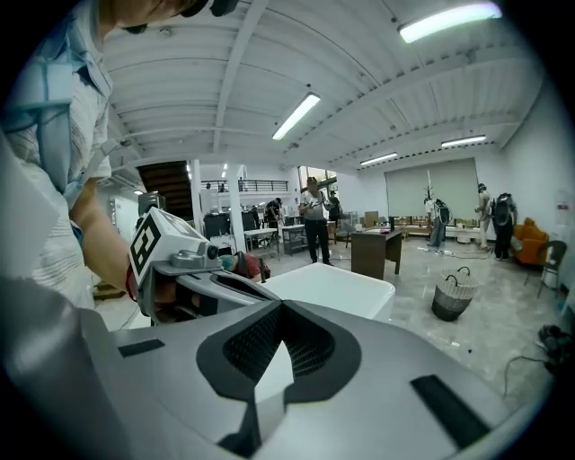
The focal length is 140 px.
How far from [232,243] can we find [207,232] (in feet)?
2.947

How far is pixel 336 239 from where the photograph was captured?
453.3cm

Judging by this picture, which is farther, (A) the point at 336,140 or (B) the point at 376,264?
(A) the point at 336,140

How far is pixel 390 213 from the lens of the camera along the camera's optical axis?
4348 millimetres

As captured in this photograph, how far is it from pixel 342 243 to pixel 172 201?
18.123 ft

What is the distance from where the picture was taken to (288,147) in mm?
3227

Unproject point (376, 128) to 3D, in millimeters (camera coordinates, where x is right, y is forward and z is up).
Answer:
(2056, 2245, 2346)

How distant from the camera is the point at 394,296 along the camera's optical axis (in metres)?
1.303

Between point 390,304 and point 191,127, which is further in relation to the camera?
point 191,127

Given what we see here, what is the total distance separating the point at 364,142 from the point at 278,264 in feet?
12.758

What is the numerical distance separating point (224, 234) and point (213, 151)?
6.138ft

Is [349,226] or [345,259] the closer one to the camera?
[345,259]

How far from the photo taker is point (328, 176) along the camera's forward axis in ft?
17.882

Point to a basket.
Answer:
(453, 296)

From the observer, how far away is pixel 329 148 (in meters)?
3.364

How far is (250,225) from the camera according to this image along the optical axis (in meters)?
3.415

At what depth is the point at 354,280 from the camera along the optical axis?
35.23 inches

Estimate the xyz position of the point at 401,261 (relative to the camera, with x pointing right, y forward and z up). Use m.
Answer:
(2.326, 2.205, -0.580)
